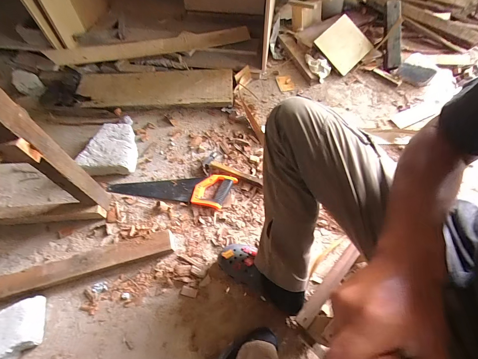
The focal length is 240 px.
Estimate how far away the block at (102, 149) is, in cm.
88.9
